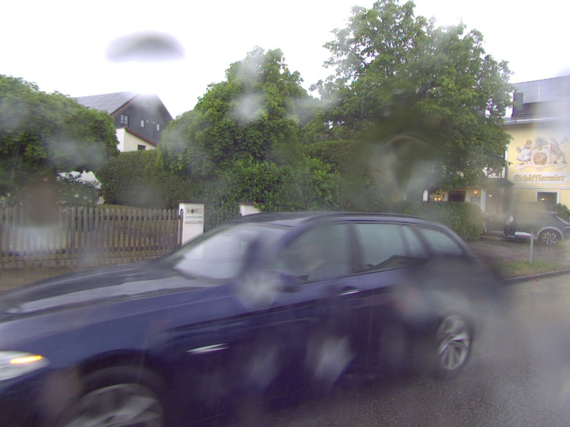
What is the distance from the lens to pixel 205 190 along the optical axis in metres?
10.1

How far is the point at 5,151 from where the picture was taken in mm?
10696

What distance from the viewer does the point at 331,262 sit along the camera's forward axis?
4012 millimetres

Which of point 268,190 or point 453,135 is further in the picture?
point 453,135

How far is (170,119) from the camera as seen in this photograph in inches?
394

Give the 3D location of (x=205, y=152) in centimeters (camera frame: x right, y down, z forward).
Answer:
(-196, -146, 940)

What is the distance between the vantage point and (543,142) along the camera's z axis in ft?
81.4

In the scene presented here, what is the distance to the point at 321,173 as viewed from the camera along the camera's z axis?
445 inches

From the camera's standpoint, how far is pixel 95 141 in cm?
1060

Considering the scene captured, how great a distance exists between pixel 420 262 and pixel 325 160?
871 cm

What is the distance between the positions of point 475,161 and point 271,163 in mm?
8252

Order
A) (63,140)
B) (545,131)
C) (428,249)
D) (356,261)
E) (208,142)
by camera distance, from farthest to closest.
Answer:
(545,131)
(63,140)
(208,142)
(428,249)
(356,261)

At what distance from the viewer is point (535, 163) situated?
2500 cm

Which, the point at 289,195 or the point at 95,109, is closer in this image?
the point at 289,195

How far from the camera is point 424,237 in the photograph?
13.3ft

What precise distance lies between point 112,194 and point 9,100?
544 inches

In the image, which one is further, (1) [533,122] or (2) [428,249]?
(1) [533,122]

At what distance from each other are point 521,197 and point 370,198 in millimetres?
17858

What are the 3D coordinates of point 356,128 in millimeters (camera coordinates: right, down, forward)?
(2516, -2888, 13704)

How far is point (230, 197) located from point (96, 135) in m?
4.42

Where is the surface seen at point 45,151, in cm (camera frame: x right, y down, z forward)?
(-633, -156, 979)

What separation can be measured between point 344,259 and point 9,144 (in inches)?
420

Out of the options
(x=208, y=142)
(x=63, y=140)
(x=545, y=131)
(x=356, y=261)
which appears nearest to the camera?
(x=356, y=261)
